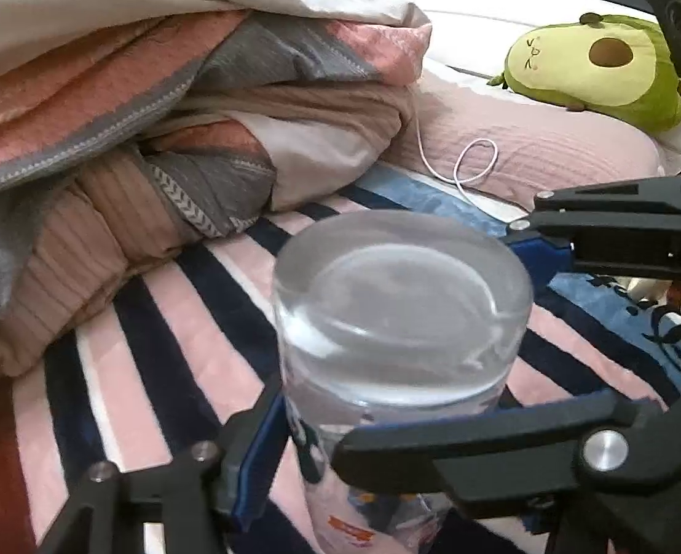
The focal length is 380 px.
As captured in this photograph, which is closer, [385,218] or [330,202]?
[385,218]

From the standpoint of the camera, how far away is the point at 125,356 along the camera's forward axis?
0.720 ft

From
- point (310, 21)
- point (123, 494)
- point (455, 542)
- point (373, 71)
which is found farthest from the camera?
point (373, 71)

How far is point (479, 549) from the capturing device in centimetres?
13.1

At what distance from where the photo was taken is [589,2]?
0.504m

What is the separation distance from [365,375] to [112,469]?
6.5 centimetres

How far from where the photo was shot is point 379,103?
40.5cm

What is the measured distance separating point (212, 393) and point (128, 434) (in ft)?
0.190

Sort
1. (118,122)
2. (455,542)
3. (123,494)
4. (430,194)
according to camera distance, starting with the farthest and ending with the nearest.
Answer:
(430,194), (118,122), (455,542), (123,494)

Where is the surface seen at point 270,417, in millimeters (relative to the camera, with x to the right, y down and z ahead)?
(-19, 36, 93)

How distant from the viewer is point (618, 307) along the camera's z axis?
0.865ft

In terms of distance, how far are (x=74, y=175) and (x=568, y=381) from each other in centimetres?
38.2

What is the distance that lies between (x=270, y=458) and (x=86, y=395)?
178 mm

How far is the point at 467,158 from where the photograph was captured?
16.97 inches

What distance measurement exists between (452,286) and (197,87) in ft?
1.021

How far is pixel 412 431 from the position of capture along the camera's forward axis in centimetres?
6.2

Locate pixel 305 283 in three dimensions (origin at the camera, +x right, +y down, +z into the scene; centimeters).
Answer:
(-0.8, 0.1, 8.2)

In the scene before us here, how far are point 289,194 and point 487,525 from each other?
331mm

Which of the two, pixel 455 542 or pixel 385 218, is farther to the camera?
pixel 455 542

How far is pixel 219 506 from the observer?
0.066 m

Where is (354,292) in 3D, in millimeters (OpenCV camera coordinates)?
(3, 3, 81)

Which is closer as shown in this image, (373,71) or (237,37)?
(237,37)

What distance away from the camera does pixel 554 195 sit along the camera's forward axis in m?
0.125
